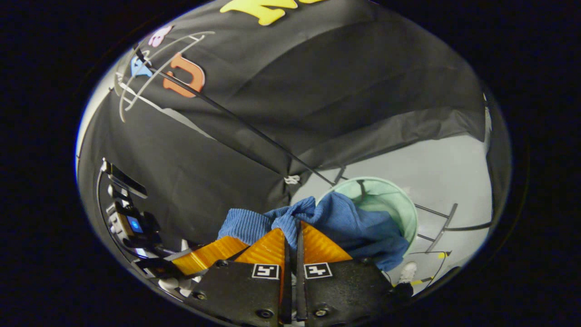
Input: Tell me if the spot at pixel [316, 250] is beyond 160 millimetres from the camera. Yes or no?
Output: No
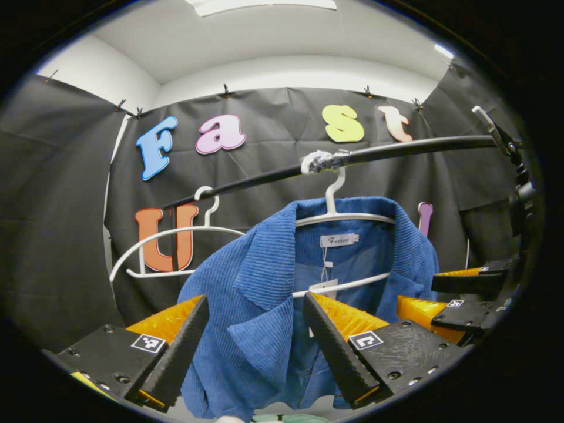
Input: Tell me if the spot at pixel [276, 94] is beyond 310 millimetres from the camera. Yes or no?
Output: Yes
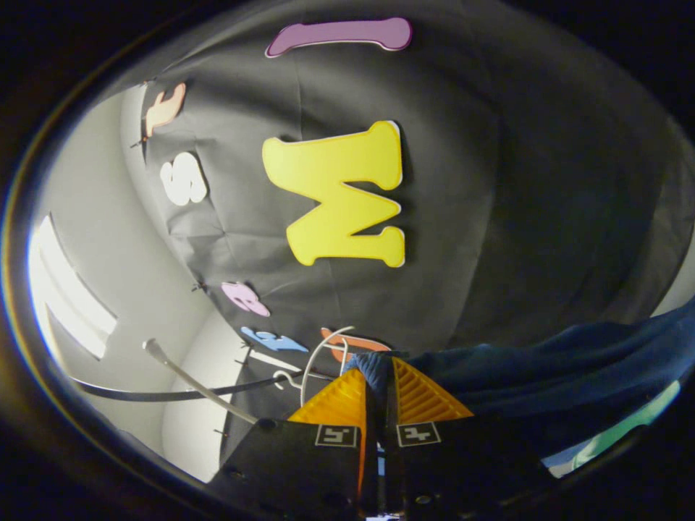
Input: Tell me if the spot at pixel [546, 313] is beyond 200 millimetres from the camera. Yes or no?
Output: Yes
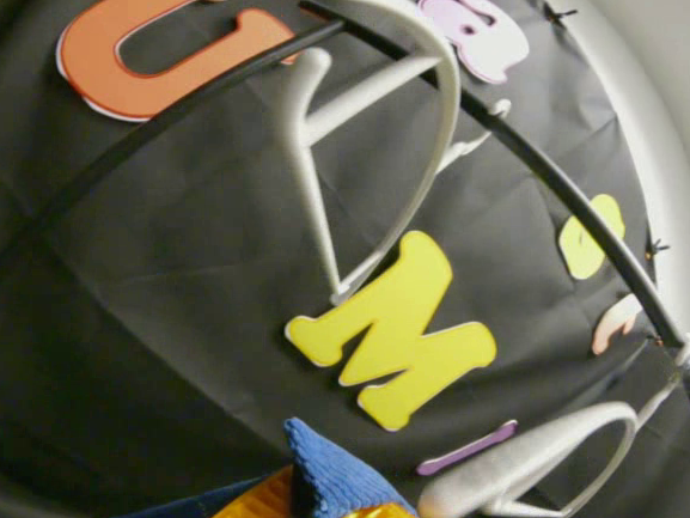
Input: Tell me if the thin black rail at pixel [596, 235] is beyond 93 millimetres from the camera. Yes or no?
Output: Yes
